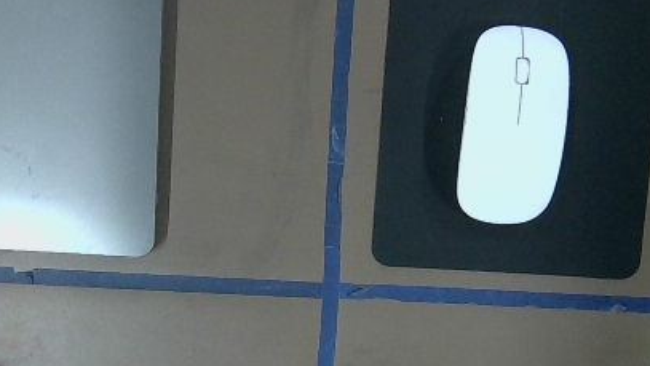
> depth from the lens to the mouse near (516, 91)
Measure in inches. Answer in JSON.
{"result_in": 16}
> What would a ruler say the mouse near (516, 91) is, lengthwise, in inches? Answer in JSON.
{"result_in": 4}
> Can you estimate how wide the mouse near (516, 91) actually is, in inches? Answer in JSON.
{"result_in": 2}
